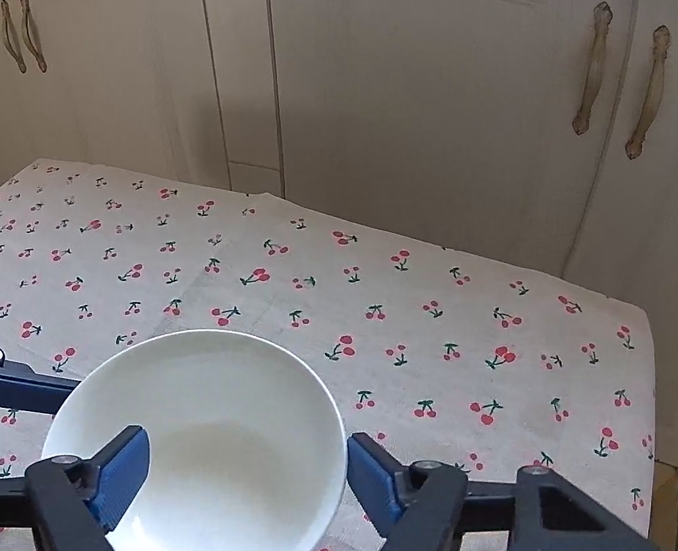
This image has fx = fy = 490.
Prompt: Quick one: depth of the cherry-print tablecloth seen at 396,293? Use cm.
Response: 28.4

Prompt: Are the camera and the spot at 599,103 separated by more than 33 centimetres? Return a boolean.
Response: true

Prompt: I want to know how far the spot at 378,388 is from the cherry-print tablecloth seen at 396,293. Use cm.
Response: 6.7

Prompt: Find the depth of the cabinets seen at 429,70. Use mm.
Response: 479

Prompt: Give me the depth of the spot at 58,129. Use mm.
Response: 736

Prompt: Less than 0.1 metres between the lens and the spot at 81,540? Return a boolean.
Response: true

